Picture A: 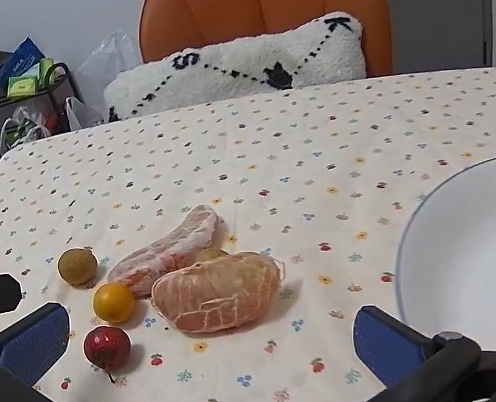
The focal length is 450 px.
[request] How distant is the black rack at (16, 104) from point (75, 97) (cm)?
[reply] 31.2
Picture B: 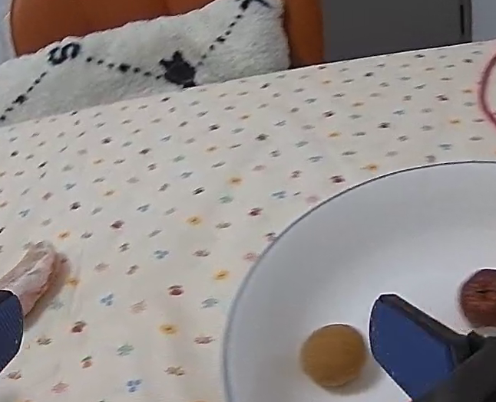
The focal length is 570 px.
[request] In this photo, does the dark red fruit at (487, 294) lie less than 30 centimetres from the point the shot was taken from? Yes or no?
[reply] yes
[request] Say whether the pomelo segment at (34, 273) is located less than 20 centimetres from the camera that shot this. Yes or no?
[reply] no
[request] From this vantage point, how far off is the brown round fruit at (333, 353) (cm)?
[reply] 21.8
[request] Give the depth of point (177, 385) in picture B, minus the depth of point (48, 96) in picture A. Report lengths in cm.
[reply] -155.8
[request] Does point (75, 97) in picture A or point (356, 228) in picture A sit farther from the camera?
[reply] point (75, 97) in picture A
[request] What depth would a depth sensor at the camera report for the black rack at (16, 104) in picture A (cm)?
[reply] 184.7
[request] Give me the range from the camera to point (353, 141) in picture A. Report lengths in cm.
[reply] 36.9
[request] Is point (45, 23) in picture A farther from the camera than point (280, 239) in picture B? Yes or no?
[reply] yes
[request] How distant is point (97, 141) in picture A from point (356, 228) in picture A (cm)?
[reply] 32.3
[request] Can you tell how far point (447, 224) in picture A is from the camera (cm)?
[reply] 23.3
